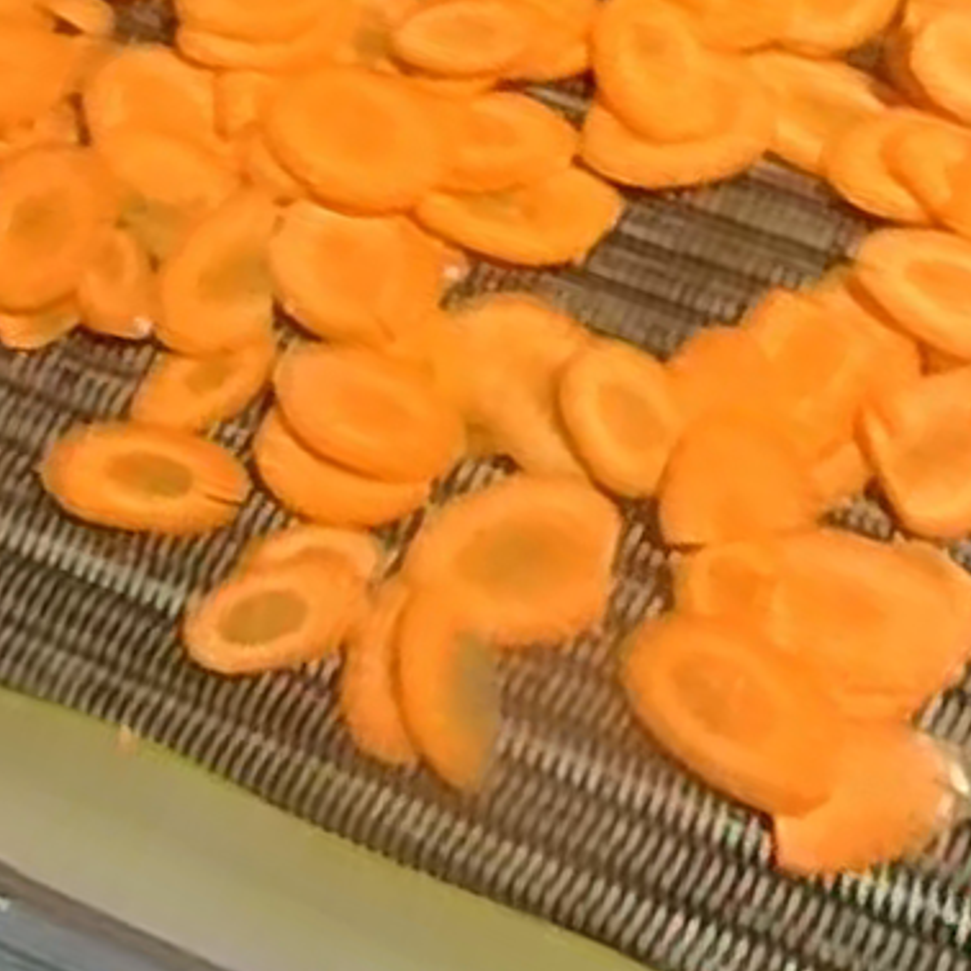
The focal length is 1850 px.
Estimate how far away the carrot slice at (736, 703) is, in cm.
56.7
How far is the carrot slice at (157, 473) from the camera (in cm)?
61.2
